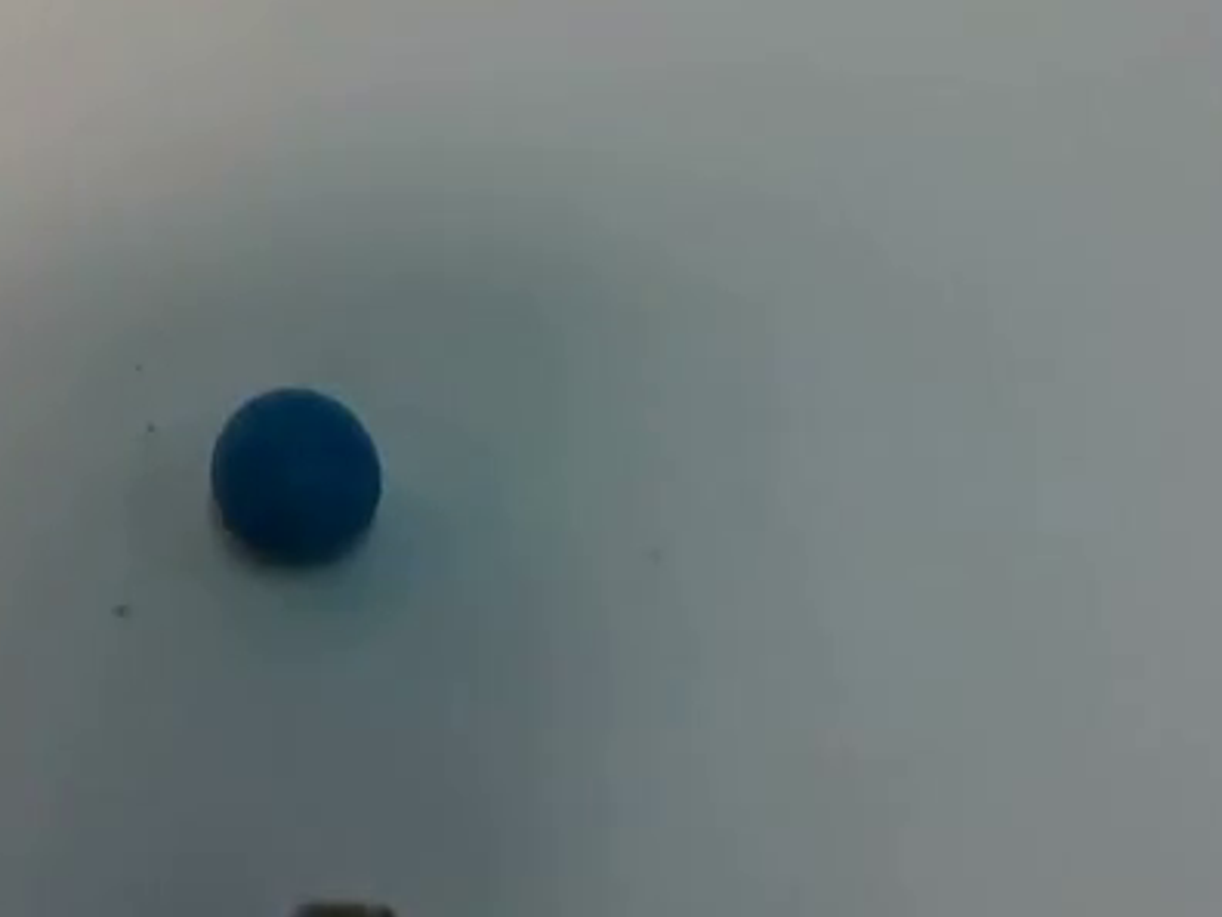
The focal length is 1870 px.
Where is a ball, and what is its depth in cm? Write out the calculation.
Position in the image: (300, 473)
Endpoints: (296, 387), (296, 566)
Apparent size = 566 - 387 = 179 px
Real size ≈ 4.5 cm
Depth = focal length · real size / apparent size = 1870 · 4.5 / 179 = 47.0 cm
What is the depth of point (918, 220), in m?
0.53
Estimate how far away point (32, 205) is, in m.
0.55
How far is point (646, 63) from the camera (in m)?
0.56
